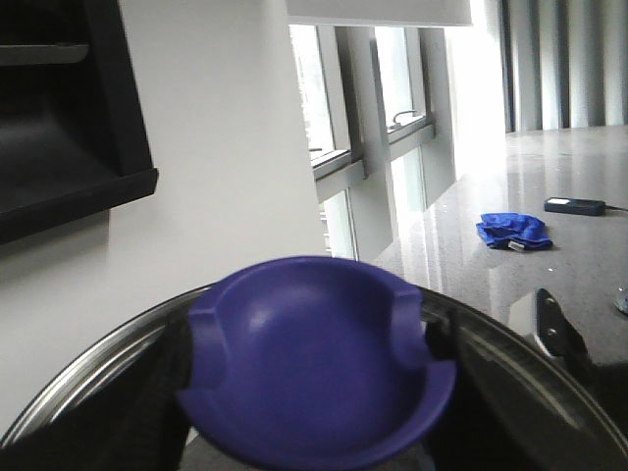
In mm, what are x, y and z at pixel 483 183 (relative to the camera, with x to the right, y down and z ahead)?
(514, -91, 1473)

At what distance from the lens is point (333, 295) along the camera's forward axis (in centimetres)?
11.3

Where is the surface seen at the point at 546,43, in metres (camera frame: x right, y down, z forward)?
(1.009, -0.743, 2.119)

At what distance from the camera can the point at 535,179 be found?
1.427m

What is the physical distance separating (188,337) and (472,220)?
1.142 m

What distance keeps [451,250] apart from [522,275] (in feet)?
0.563

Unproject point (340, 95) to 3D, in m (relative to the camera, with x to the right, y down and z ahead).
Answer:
(0.082, -0.387, 1.578)

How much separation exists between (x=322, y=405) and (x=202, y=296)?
3.4 centimetres

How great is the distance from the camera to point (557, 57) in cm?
211.0

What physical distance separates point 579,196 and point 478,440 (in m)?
1.299

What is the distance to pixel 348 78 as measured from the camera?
5.274 feet

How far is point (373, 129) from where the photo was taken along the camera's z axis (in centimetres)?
163.2

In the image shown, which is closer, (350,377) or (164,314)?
(350,377)

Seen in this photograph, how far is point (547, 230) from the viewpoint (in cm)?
102.6

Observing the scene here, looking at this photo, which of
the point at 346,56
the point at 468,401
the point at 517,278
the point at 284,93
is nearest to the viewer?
the point at 468,401

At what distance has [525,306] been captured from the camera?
0.357 metres

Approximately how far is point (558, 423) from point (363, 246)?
171.3 centimetres

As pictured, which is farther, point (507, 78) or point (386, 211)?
point (507, 78)

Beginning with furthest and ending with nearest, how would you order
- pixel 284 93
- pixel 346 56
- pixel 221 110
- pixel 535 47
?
pixel 535 47, pixel 346 56, pixel 284 93, pixel 221 110

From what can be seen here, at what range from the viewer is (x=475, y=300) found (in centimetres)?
78.8

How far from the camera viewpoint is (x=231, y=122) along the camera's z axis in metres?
0.604

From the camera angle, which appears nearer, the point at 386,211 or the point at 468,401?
the point at 468,401
